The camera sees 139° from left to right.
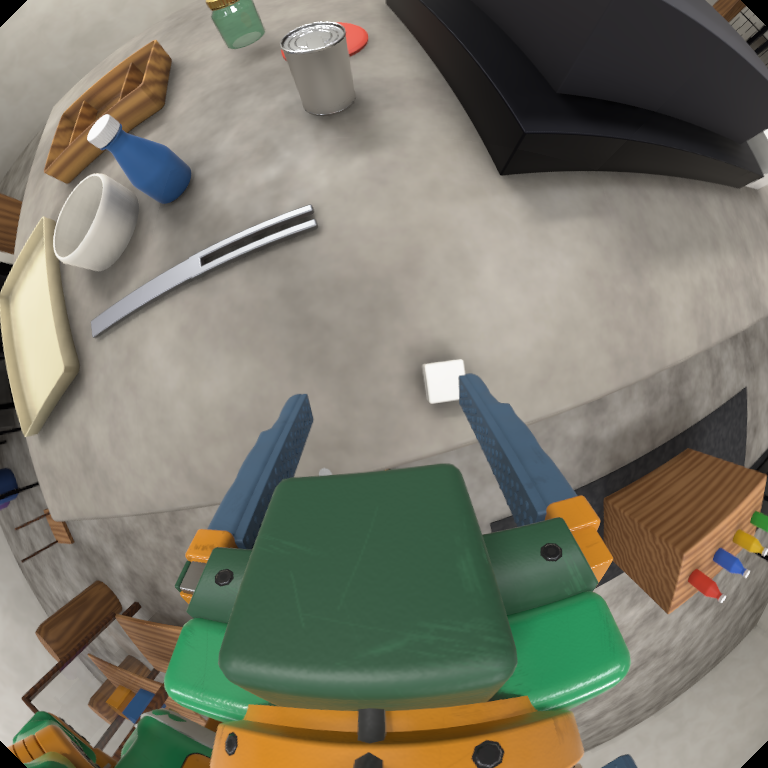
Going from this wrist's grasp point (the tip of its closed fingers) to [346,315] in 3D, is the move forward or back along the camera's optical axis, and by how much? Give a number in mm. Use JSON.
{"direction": "forward", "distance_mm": 84}

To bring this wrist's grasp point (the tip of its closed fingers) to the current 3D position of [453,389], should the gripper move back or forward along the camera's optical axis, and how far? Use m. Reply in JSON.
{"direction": "forward", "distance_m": 0.064}

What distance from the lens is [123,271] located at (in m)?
0.255

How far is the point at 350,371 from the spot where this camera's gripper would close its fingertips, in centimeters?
9.3

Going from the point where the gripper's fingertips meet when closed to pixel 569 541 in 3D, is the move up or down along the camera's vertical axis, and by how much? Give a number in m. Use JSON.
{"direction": "down", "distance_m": 0.024}

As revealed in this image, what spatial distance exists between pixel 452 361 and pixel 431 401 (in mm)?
34

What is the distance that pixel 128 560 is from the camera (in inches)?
53.05

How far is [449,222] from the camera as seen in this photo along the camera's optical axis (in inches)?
9.60

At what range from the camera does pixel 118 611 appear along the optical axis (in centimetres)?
134.5

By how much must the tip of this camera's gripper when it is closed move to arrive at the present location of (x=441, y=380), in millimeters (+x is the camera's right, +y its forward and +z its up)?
(43, 63, 10)

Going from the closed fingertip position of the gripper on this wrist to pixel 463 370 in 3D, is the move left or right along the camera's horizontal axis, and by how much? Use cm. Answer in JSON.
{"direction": "right", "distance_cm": 5.9}

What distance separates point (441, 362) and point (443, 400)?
0.028 meters

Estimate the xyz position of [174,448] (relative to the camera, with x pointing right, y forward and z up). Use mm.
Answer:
(-211, 266, -65)

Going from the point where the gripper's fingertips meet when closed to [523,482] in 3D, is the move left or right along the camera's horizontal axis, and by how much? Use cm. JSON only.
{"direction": "right", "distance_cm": 4.1}

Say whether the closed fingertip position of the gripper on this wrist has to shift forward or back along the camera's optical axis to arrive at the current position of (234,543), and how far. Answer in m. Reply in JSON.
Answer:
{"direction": "back", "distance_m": 0.094}

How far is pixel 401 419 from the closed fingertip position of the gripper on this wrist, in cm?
9.2

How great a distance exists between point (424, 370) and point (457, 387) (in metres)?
0.028

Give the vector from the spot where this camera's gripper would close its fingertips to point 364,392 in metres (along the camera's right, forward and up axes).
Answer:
(-0.016, 0.088, 0.001)

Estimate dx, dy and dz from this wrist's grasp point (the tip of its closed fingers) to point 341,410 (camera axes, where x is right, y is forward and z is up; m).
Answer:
(-0.035, 0.089, -0.014)

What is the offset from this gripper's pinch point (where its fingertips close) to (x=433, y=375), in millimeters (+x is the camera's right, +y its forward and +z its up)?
(37, 63, 14)
